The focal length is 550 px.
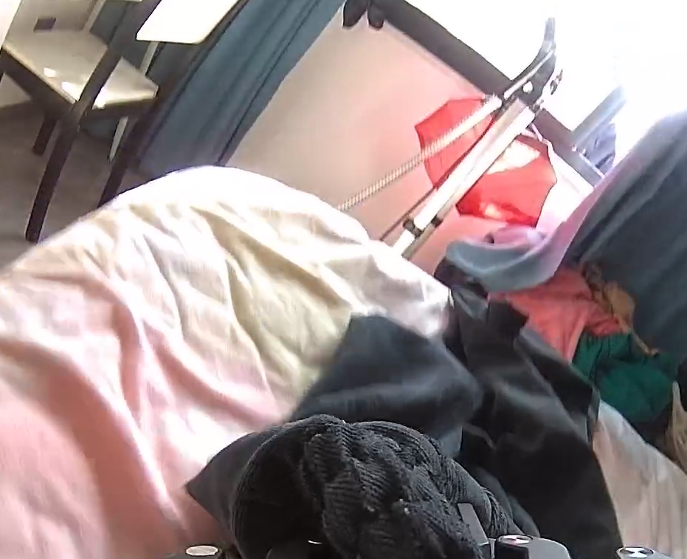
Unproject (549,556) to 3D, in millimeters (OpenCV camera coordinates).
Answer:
(36, 49, 85)

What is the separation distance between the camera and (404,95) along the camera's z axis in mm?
1802

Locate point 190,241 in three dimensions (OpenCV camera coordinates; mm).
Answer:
(-153, -42, 542)

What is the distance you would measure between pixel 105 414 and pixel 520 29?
6.274 ft

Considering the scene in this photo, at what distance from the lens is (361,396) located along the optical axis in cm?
43.9

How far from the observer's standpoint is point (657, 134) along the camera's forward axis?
1456 mm

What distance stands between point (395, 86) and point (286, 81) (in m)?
0.372

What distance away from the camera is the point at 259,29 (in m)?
1.720

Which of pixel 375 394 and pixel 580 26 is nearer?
pixel 375 394

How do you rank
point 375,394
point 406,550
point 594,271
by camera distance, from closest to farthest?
point 406,550
point 375,394
point 594,271

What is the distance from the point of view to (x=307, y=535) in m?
0.099

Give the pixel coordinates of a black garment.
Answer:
(488, 400)

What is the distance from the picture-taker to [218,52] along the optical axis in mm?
1762

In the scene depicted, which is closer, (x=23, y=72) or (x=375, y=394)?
(x=375, y=394)

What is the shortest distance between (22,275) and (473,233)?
140.5cm

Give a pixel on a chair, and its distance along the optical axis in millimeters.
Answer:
(113, 50), 1141 millimeters

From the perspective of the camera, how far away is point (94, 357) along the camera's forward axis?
35.3 centimetres

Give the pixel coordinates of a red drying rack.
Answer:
[488,156]

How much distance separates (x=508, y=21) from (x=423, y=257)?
0.932m

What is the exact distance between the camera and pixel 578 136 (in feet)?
5.976
